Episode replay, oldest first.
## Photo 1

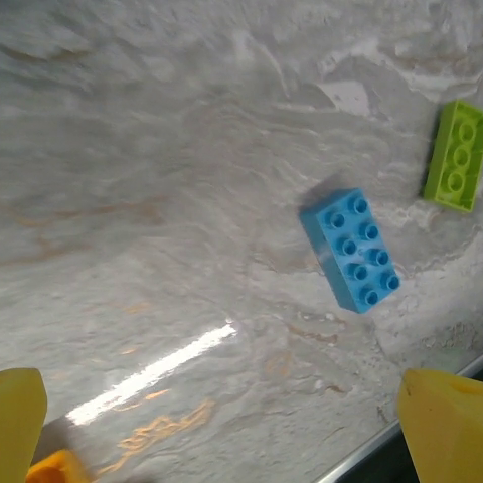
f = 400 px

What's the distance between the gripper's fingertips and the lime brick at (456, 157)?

23.5 cm

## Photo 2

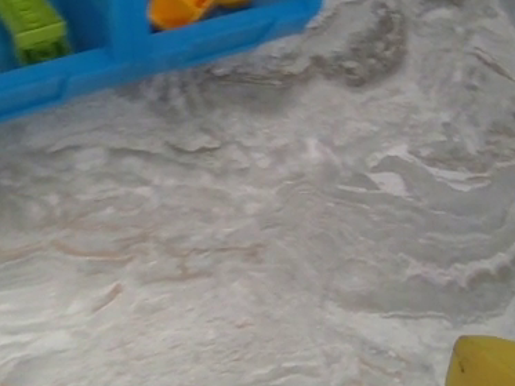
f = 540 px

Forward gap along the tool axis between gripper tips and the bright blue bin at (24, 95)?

23.3 cm

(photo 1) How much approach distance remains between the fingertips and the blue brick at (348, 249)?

12.1 cm

